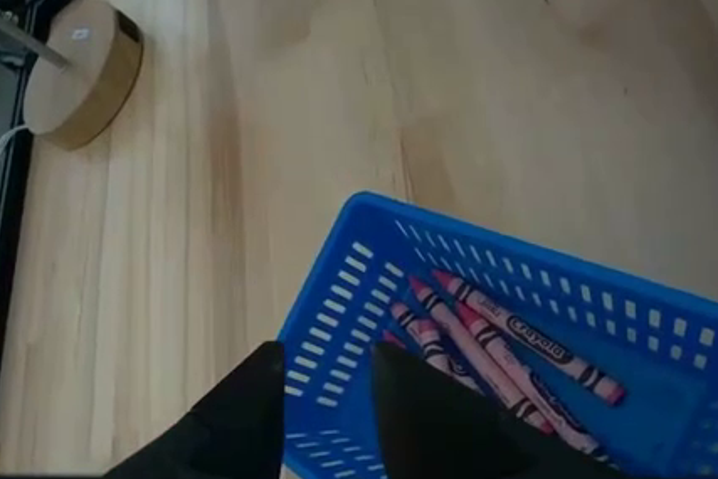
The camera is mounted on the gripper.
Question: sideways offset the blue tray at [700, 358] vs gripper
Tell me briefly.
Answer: Maybe 12.6 cm right.

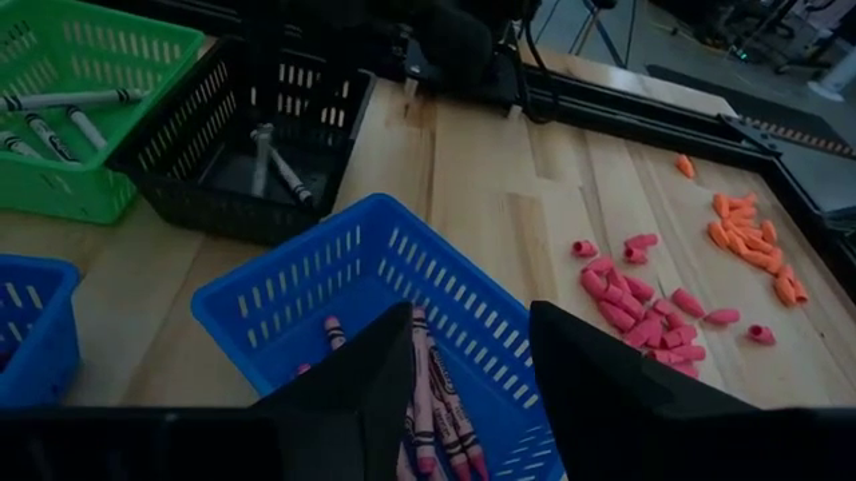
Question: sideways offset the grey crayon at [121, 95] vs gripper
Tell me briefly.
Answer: Maybe 23.2 cm left.

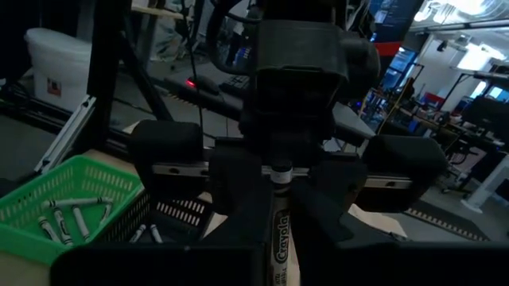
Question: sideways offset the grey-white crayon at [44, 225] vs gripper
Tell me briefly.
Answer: Maybe 28.3 cm left.

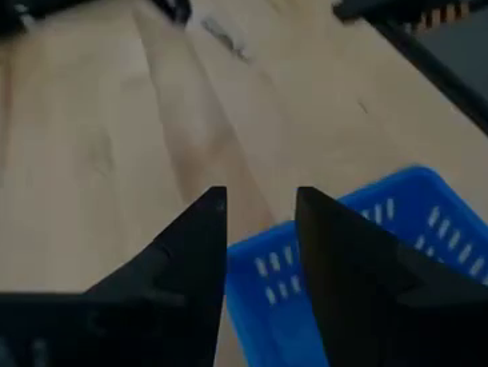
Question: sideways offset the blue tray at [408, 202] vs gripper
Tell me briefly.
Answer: Maybe 7.7 cm right.

